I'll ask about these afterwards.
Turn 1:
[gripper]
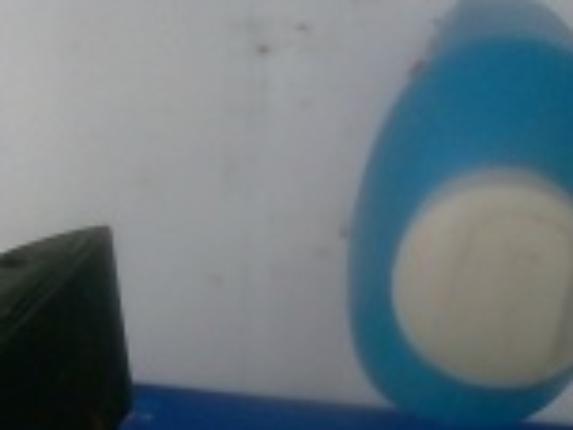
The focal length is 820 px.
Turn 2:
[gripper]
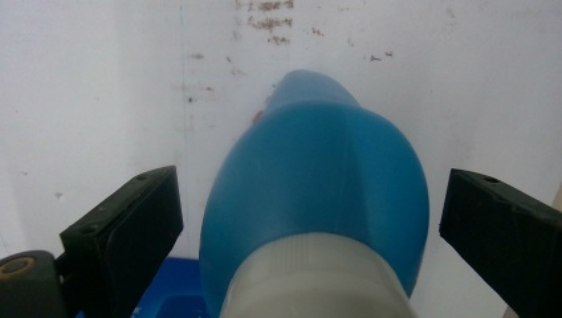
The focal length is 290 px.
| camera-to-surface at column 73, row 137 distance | 8.9 inches |
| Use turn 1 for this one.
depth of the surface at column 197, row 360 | 13.8 inches |
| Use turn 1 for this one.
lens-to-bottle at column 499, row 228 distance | 4.5 inches |
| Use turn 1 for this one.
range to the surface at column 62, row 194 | 13.4 inches |
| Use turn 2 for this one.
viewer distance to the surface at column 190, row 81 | 8.4 inches |
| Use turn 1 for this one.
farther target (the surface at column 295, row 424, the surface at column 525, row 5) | the surface at column 295, row 424 |
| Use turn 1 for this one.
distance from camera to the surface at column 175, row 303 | 13.6 inches |
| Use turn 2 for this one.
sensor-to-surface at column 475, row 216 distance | 3.2 inches |
